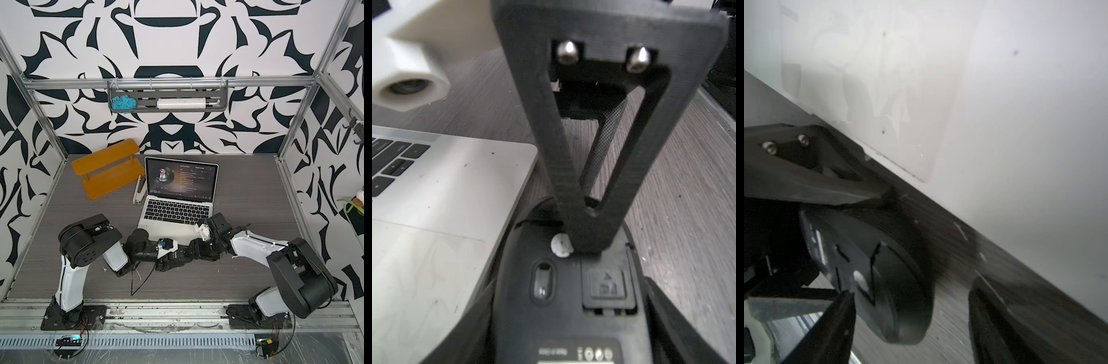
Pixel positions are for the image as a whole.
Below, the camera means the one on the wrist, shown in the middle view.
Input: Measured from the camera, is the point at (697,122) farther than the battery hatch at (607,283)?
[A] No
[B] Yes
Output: B
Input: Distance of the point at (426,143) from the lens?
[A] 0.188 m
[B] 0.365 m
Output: A
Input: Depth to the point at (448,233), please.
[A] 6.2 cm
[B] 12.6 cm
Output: B
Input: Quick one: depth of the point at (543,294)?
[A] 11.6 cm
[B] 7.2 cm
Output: B
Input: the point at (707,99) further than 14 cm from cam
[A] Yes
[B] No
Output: A
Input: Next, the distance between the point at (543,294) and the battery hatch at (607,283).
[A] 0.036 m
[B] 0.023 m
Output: B
